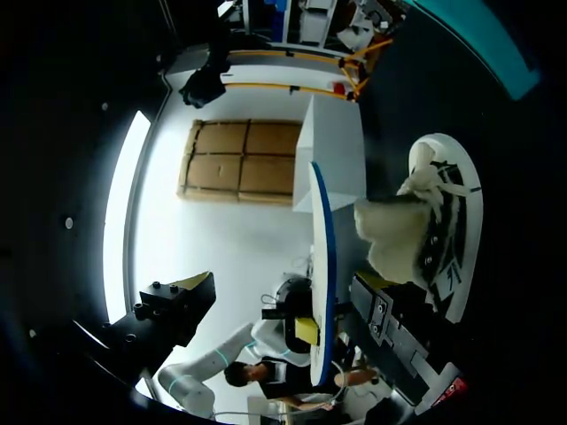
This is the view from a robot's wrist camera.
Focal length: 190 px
Please report the distance between the lens and the surface at (231, 206). Report lengths in m. Leave out the unit.
Answer:
1.6
What is the depth value of the surface at (208, 155) in m? Leave out the unit.
Answer:
1.6
Is the shoe at (439, 229) nearer the camera than the surface at (153, 125) is?
Answer:
Yes.
Farther one, the surface at (195, 258) or the surface at (333, 193)?
Answer:
surface at (195, 258)
Tell me the distance between the camera and the surface at (235, 248). Report lengths in m. Leave out the unit.
Answer:
1.5
Check whether the distance from the camera to the surface at (438, 209) exceeds 0.06m.
Answer:
Yes.
